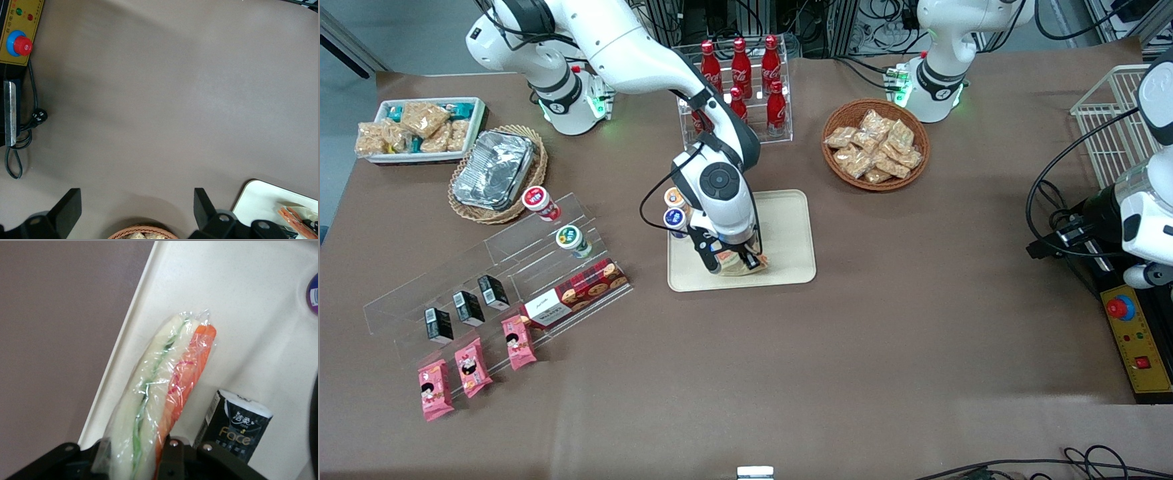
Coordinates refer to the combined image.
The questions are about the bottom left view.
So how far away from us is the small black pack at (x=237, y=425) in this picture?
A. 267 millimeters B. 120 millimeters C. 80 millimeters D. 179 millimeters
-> D
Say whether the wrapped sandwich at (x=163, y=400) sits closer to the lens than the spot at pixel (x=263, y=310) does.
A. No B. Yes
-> B
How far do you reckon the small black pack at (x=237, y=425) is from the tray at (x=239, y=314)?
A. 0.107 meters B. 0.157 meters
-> A
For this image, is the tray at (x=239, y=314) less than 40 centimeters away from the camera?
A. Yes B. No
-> A
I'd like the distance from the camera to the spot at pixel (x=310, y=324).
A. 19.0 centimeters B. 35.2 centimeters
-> A
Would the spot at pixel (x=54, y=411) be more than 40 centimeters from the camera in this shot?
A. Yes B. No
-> B
